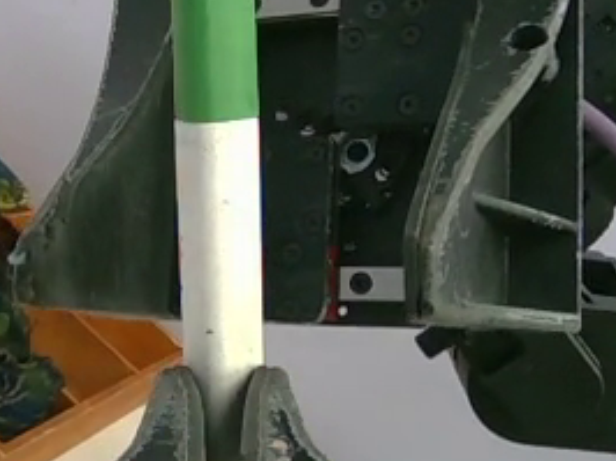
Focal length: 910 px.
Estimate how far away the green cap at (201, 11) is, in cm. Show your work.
Actual size ≈ 1.1 cm
Edges: (173, 13), (254, 9)
Apparent size = √((254 − 173)² + (13 − 9)²) = 81 px
Depth = focal length × actual size ÷ apparent size = 910 × 1.1 ÷ 81 = 12.4 cm
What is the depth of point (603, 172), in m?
0.302
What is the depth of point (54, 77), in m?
0.753
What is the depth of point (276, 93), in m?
0.249
